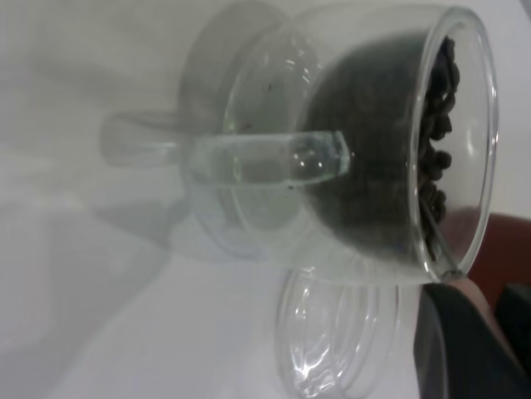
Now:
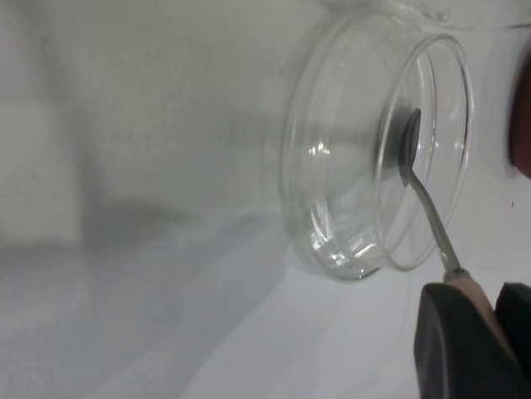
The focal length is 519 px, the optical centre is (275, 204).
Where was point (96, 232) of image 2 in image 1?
out of view
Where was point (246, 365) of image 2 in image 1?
out of view
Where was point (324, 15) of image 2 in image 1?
[241, 254]
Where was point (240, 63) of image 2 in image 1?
[173, 305]
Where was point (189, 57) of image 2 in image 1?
[134, 312]
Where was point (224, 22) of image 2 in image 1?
[162, 282]
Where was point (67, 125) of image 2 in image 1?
[45, 380]
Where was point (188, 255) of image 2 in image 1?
out of view
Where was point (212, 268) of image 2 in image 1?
out of view
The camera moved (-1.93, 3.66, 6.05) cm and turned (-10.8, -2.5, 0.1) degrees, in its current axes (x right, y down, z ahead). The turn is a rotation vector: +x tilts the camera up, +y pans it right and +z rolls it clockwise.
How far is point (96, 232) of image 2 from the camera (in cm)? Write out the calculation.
In image 1: out of view, so can't triangulate
Depth by eye ~ 11.1 cm
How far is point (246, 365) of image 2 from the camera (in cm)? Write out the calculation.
In image 1: out of view, so can't triangulate
Depth by eye ~ 16.4 cm
